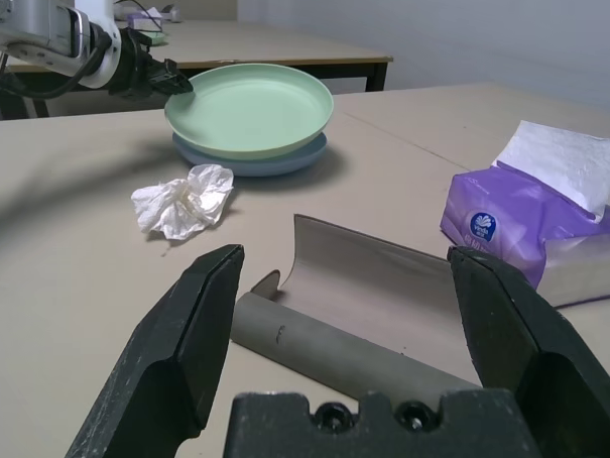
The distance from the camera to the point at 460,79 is 1.457m.
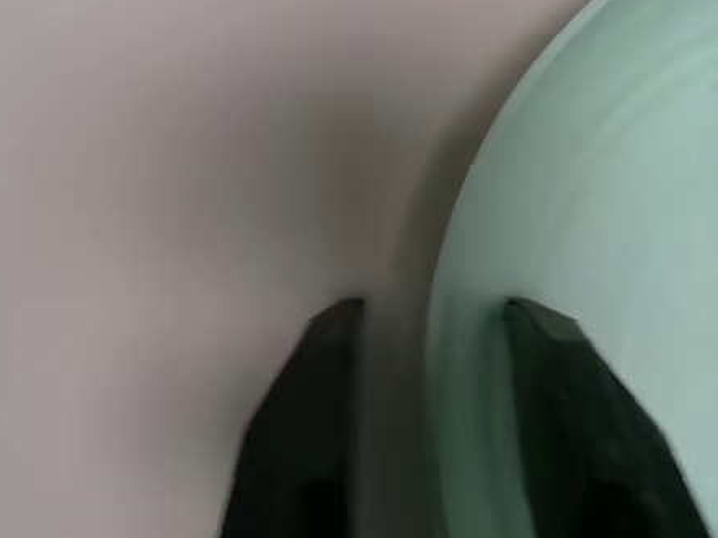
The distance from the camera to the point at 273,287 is 0.135m.
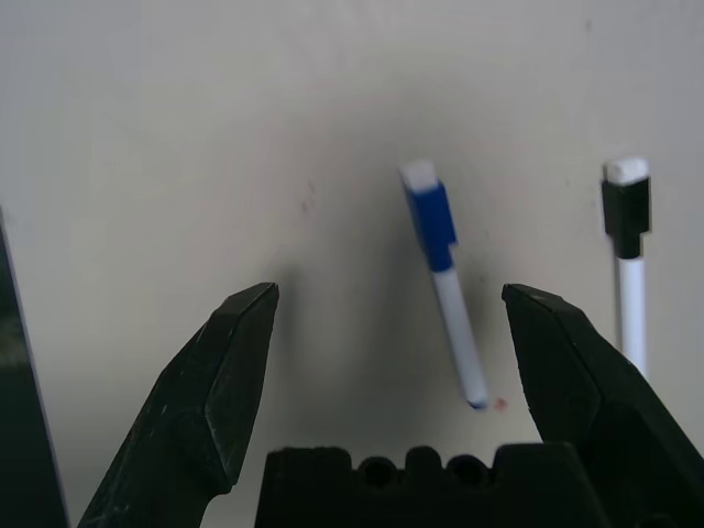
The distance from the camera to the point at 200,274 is 0.153m.
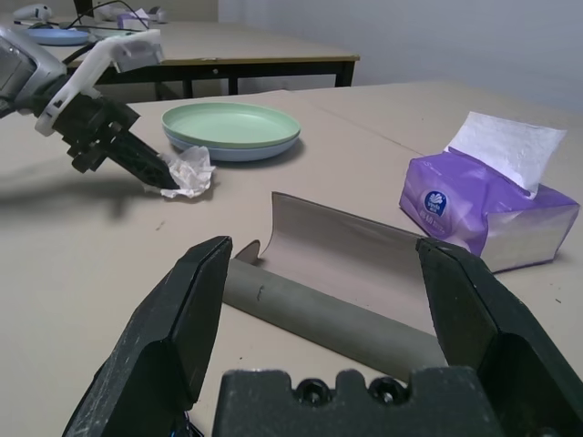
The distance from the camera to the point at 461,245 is 0.307m.
